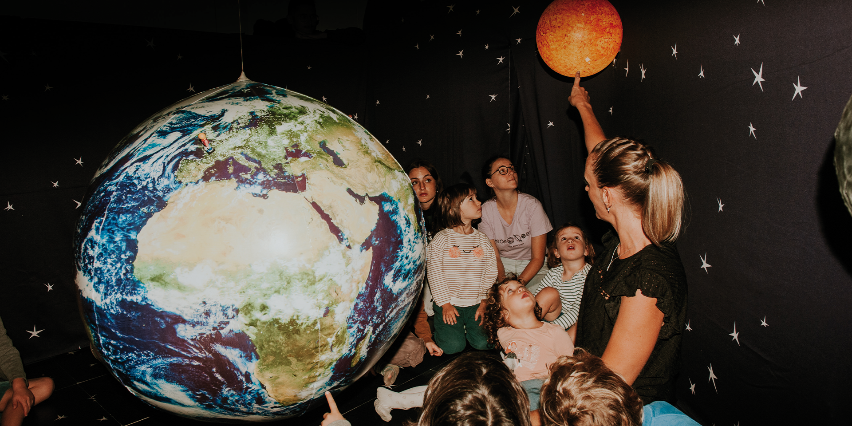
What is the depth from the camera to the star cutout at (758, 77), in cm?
177.2
